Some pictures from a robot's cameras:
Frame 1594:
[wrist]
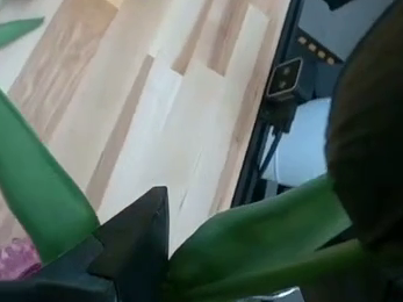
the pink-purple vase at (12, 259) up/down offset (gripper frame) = down: 13 centimetres
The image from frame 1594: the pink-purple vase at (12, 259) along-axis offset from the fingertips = 14 centimetres
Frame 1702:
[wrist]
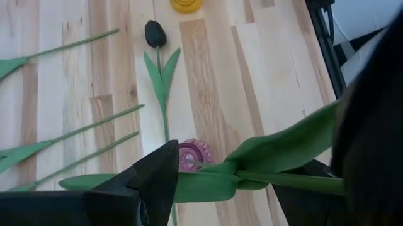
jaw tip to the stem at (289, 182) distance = 4 centimetres
